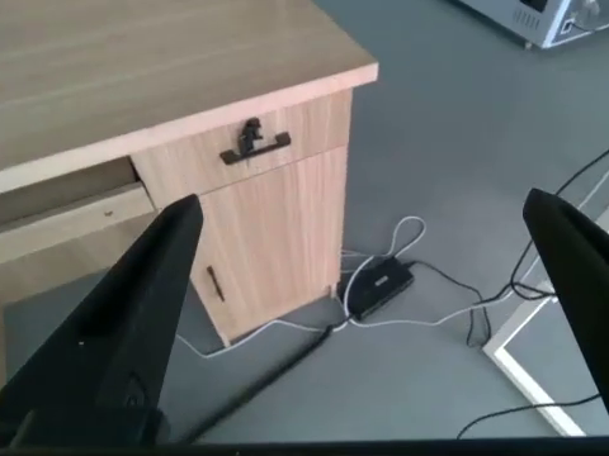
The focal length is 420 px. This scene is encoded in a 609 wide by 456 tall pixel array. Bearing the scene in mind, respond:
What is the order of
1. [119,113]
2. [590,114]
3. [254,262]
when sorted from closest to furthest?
[119,113] < [254,262] < [590,114]

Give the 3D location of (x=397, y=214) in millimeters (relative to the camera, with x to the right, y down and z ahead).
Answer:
(300, -45, 1328)

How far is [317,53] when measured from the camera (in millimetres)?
613

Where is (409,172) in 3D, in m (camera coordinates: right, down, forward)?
(0.364, -0.195, 1.434)

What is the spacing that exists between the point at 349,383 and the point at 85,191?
74.8 cm

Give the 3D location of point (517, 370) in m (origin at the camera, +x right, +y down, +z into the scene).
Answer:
(0.534, 0.360, 1.014)

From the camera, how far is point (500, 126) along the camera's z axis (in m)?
1.579

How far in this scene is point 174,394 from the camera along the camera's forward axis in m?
1.010

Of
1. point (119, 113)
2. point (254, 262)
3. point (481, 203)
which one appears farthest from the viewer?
point (481, 203)

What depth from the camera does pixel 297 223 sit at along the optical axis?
0.817 metres

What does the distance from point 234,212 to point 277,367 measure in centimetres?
50.9

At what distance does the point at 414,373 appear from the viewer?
1.039m

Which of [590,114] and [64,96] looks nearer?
[64,96]

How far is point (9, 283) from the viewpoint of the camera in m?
1.086

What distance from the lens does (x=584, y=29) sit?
78.57 inches

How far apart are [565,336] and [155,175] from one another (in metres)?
1.124

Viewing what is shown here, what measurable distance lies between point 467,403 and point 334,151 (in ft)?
2.392

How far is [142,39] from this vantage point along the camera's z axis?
24.48 inches

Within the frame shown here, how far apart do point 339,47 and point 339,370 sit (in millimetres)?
761

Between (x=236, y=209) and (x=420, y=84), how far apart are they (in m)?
1.317

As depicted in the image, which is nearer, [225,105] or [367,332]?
[225,105]

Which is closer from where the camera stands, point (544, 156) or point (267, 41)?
point (267, 41)

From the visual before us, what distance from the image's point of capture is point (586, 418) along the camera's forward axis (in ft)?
3.202
